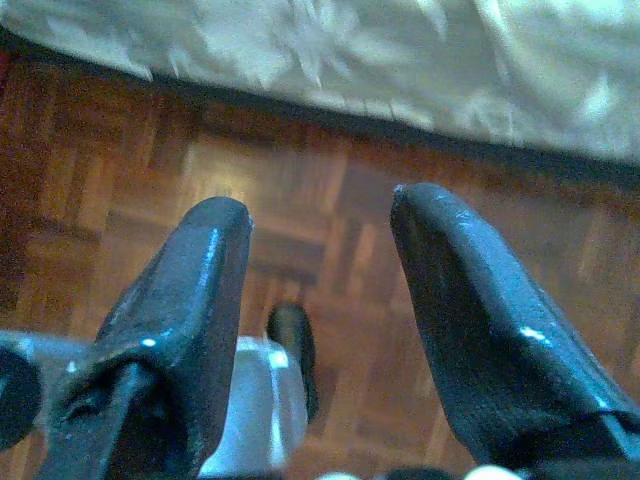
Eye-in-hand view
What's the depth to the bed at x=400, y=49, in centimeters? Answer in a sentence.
Measured from the camera, the bed at x=400, y=49 is 36.5 centimeters away.
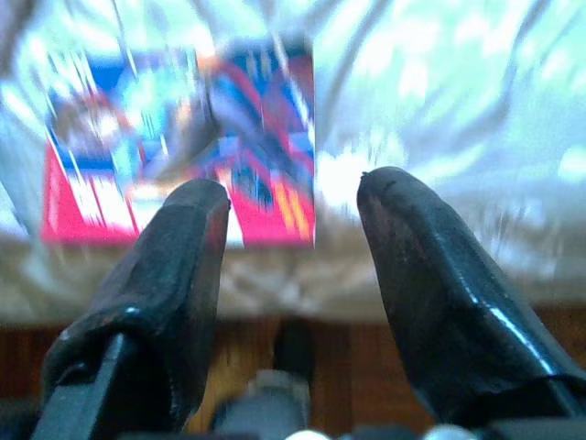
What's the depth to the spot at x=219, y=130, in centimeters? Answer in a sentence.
Measured from the camera, the spot at x=219, y=130 is 27.6 centimeters away.
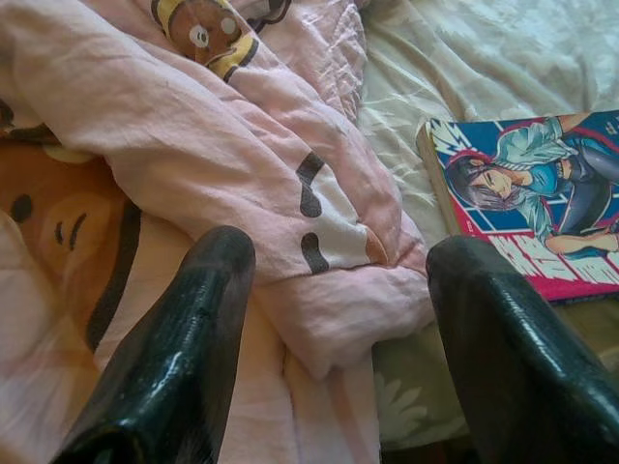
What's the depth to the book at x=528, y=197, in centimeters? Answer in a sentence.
Measured from the camera, the book at x=528, y=197 is 28.9 centimeters away.
